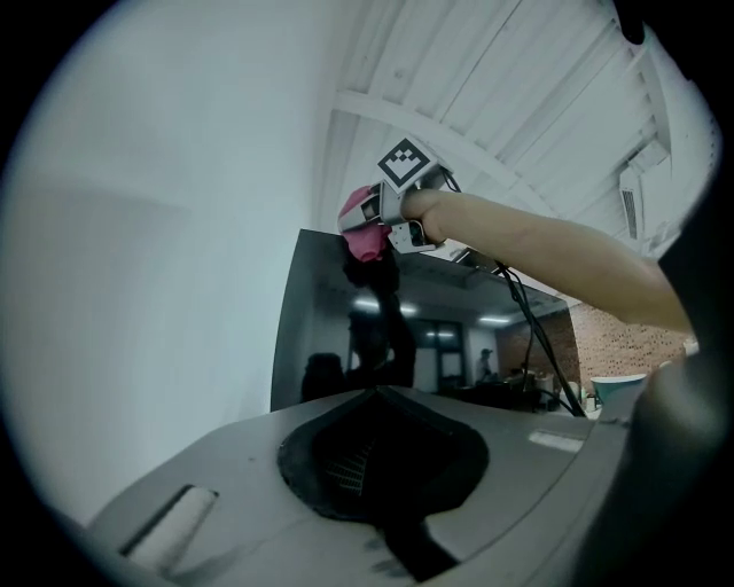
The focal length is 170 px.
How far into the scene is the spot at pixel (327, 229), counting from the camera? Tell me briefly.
About 197.7 cm.

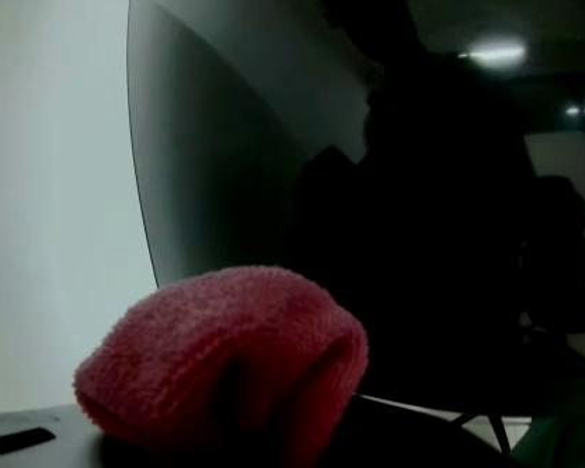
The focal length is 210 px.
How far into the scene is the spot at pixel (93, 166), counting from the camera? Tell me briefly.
About 20.4 cm.

